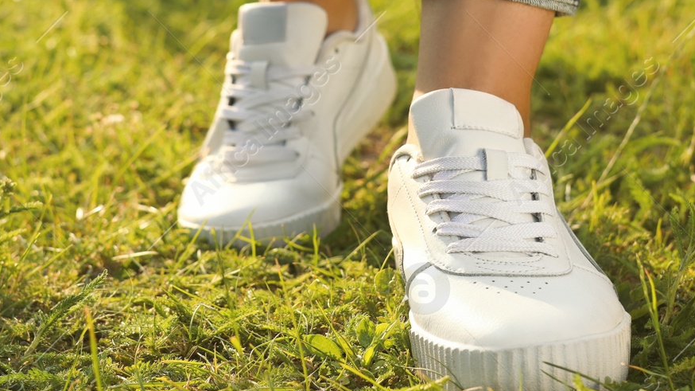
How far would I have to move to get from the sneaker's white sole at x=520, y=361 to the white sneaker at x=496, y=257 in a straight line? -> 6.0 cm
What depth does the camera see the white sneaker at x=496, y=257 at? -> 59.4 cm
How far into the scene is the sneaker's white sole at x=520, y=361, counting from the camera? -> 55.9 cm
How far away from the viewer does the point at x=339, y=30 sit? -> 81.7 cm
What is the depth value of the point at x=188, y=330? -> 63.8 cm
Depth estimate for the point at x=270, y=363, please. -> 61.6 cm
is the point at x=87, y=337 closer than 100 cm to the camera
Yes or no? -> yes
